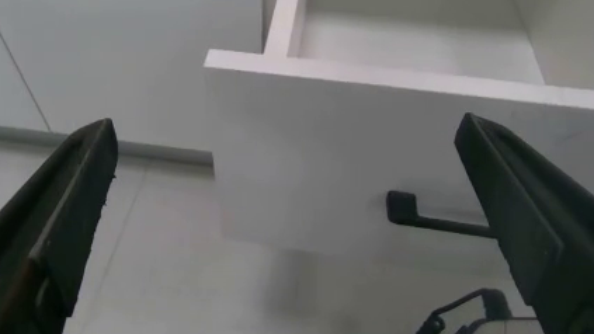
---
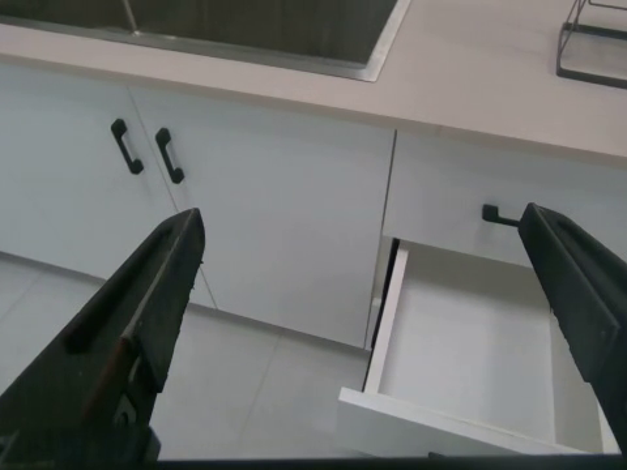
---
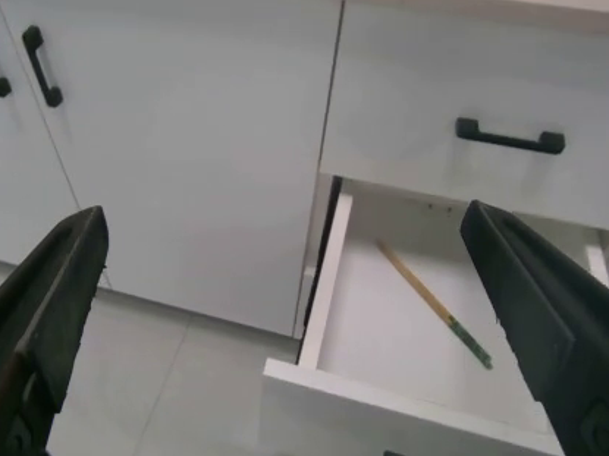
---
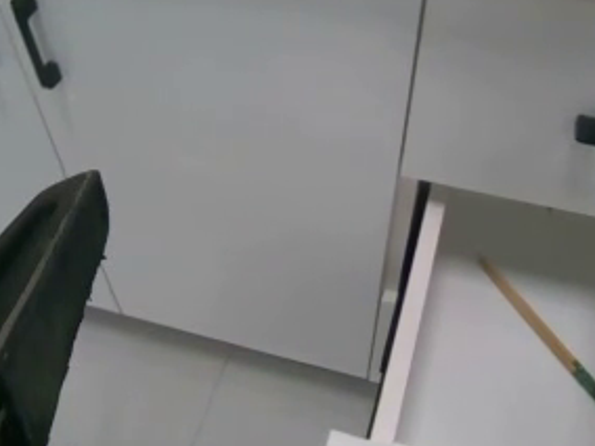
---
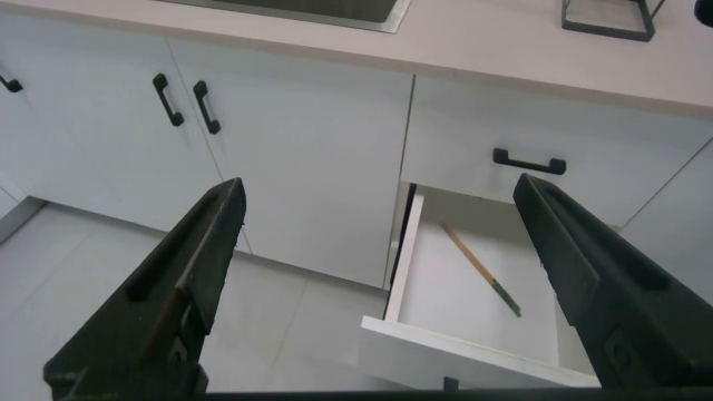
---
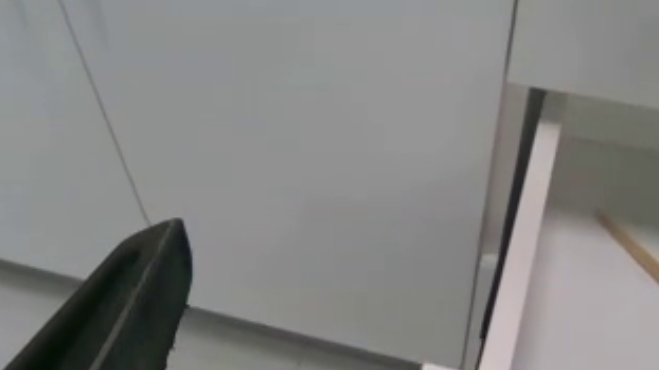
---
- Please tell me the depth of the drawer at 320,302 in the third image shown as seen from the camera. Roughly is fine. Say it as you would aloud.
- Fifty-three centimetres
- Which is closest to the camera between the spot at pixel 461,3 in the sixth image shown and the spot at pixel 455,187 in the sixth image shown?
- The spot at pixel 461,3 in the sixth image shown
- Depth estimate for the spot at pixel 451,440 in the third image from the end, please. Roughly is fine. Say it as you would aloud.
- Sixty-eight centimetres
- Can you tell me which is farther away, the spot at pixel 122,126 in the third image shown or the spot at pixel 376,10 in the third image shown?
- The spot at pixel 122,126 in the third image shown
